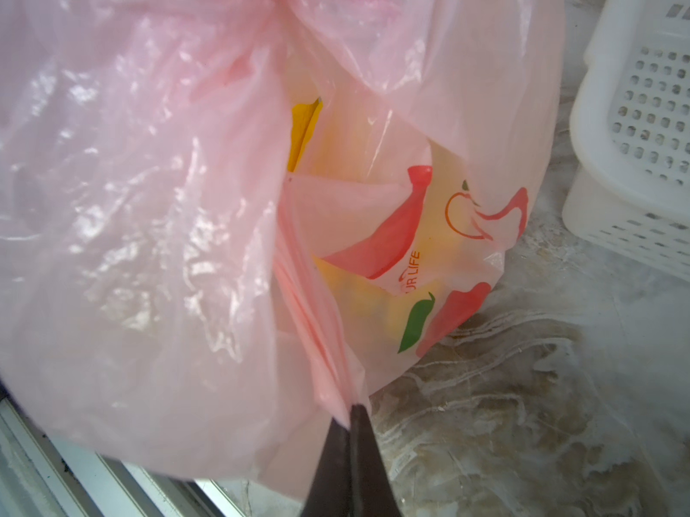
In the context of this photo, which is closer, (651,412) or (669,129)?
(651,412)

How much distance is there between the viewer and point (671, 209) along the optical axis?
0.360ft

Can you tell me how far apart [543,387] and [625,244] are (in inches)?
3.93

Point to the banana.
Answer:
(304, 129)

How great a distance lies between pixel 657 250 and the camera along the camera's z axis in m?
0.17

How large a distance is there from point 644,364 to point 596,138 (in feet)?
0.49

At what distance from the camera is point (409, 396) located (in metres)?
0.20

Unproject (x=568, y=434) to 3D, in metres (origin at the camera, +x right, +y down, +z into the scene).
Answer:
(0.139, 0.102, 0.177)

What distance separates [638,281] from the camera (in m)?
0.19

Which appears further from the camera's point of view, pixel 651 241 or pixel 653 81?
pixel 653 81

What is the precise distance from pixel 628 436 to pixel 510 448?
2.66 inches

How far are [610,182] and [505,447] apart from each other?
0.510 ft

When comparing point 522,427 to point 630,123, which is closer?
point 522,427

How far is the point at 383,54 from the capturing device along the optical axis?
74 millimetres

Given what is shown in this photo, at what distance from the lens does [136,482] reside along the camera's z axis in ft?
0.73

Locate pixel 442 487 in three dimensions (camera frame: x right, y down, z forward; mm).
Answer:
(61, 135, 182)

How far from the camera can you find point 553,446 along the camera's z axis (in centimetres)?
17.7

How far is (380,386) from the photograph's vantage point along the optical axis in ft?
0.64
